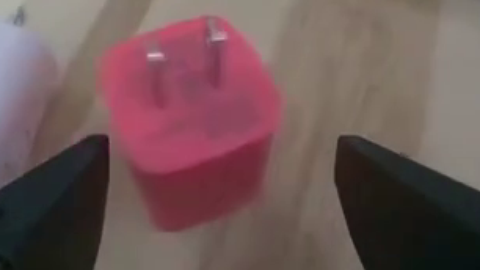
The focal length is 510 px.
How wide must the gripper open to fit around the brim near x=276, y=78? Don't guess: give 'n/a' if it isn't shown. n/a
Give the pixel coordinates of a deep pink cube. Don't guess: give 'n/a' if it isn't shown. x=190, y=116
